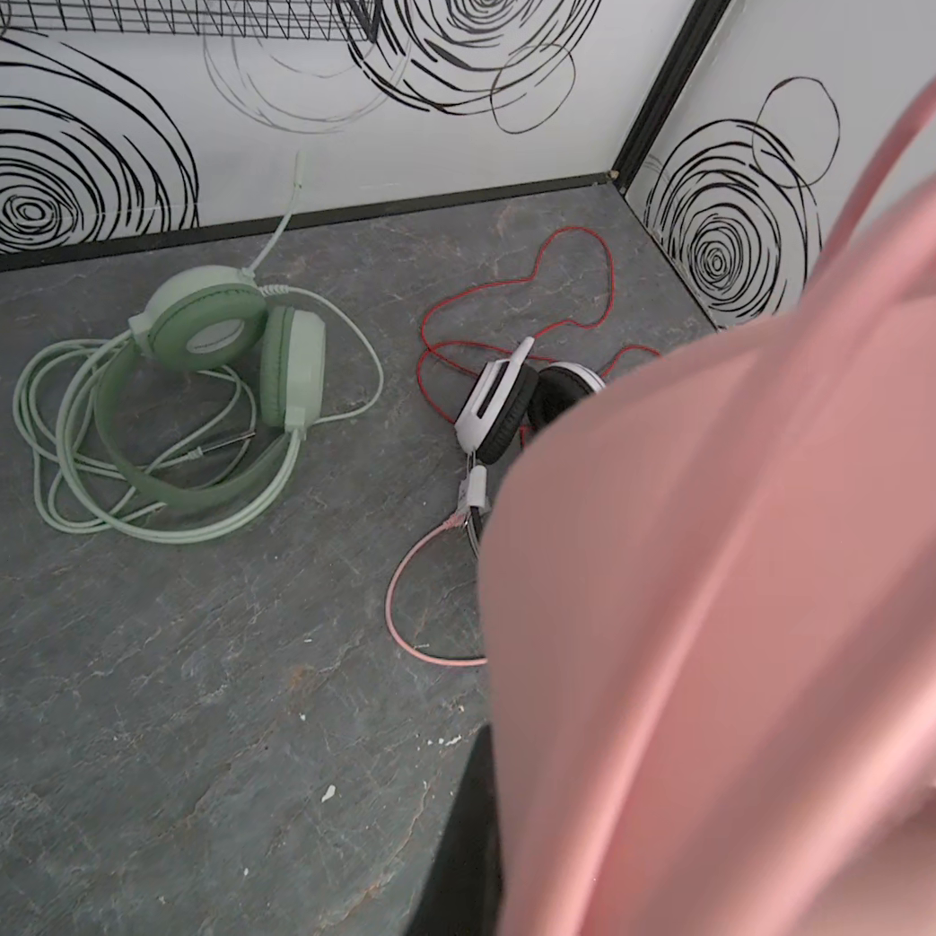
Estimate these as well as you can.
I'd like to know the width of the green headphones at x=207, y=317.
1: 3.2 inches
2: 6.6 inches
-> 2
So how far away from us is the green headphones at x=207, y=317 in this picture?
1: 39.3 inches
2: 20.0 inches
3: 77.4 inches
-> 2
